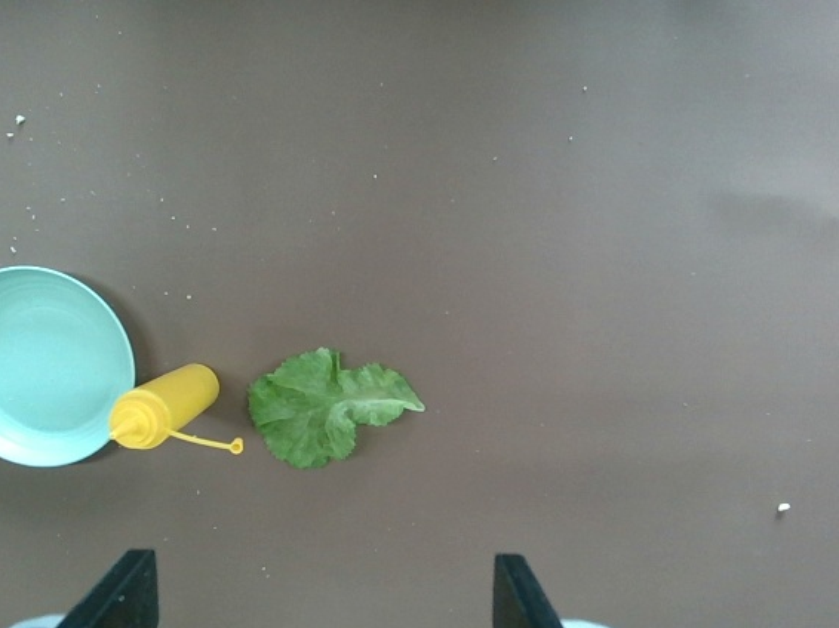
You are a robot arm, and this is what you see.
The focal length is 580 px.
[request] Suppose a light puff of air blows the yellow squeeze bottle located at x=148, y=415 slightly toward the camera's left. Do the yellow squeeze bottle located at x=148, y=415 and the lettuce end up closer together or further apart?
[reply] further apart
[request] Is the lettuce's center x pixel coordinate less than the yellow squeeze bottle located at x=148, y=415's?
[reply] no
